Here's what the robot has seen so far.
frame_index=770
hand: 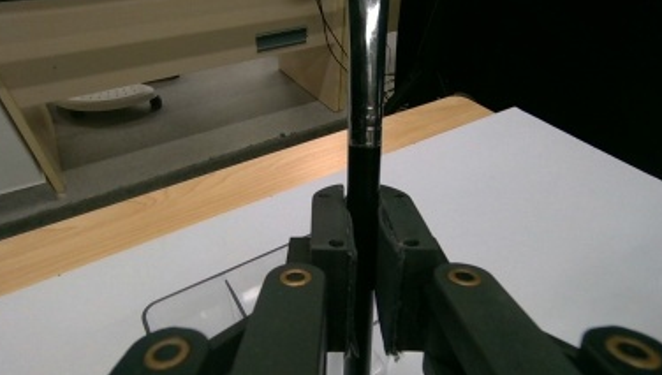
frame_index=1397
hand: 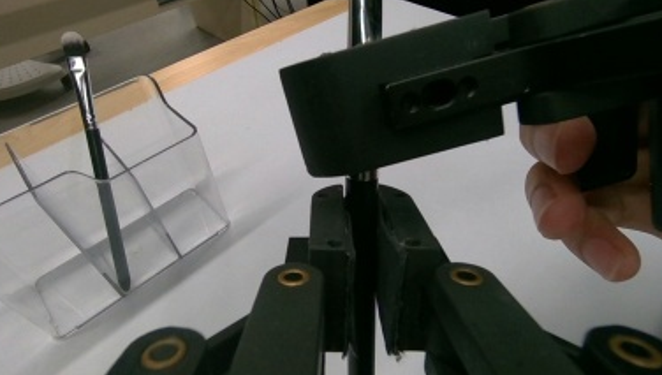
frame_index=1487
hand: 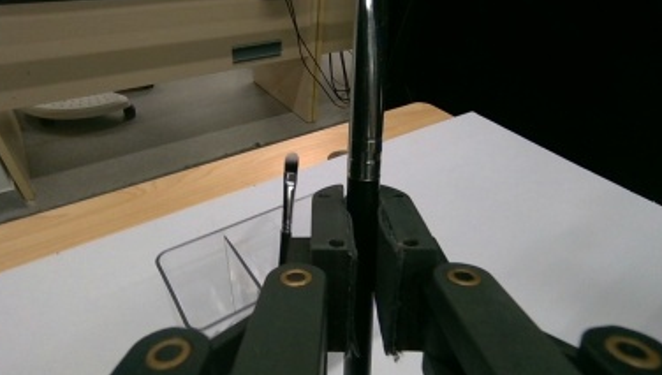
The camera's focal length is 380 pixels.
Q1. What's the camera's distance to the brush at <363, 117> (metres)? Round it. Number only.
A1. 0.1

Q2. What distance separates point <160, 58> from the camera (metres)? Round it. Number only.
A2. 1.3

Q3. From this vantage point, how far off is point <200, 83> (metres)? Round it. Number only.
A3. 2.1

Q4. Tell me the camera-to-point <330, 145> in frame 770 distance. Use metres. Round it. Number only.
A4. 0.5

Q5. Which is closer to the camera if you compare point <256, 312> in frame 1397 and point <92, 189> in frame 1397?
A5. point <256, 312> in frame 1397

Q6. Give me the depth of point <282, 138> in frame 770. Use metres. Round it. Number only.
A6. 1.6

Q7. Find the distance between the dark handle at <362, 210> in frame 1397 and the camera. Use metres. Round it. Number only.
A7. 0.1

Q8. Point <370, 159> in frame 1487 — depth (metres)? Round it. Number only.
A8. 0.1

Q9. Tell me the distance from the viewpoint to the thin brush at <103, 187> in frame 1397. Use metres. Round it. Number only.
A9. 0.2

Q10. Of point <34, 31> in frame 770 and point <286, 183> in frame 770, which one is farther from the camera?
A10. point <34, 31> in frame 770

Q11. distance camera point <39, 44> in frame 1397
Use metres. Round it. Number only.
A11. 1.2

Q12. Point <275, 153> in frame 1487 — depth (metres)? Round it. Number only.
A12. 0.5

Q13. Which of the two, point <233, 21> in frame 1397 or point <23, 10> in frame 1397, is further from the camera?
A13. point <233, 21> in frame 1397

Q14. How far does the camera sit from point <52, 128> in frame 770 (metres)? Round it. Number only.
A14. 1.5

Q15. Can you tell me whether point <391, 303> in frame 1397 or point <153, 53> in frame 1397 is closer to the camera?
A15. point <391, 303> in frame 1397

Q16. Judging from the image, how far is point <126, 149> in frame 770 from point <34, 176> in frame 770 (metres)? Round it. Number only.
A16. 0.4

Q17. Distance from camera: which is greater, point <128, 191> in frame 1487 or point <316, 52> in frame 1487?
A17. point <316, 52> in frame 1487

